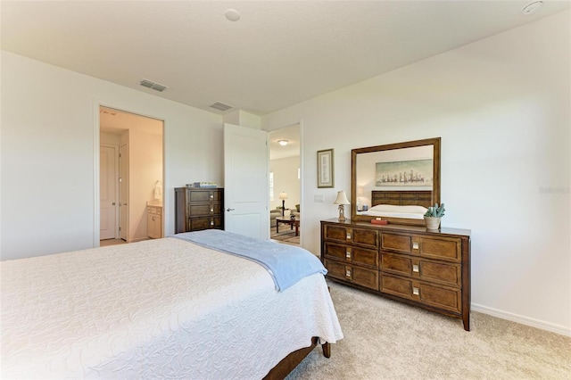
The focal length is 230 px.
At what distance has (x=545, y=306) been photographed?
201 centimetres

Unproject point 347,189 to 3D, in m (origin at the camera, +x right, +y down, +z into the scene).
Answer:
(0.87, -0.01, 3.29)

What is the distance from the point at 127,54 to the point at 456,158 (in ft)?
11.9

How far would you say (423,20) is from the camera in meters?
2.03

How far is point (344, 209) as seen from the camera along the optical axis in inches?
130

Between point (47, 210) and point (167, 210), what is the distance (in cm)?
134

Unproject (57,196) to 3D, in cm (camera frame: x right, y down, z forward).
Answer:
(-265, 8, 273)

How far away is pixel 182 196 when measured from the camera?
142 inches

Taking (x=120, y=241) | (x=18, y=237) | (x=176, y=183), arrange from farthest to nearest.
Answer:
(x=120, y=241)
(x=176, y=183)
(x=18, y=237)

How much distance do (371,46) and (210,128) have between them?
2.95 metres

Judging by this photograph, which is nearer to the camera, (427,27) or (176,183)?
(427,27)

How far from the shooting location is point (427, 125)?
2.63 meters

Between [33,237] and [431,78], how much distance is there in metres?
4.73

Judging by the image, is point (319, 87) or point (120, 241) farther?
point (120, 241)

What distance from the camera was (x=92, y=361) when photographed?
0.70 meters

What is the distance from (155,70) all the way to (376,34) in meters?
2.50

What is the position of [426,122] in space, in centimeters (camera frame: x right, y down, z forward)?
(159, -76, 264)

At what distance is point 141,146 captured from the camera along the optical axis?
17.6 feet

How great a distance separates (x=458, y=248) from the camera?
2.08 metres

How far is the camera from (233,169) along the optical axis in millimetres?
3842

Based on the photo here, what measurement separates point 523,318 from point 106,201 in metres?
7.09

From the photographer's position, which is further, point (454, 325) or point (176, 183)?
point (176, 183)

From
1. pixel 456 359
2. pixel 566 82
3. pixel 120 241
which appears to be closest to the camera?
pixel 456 359
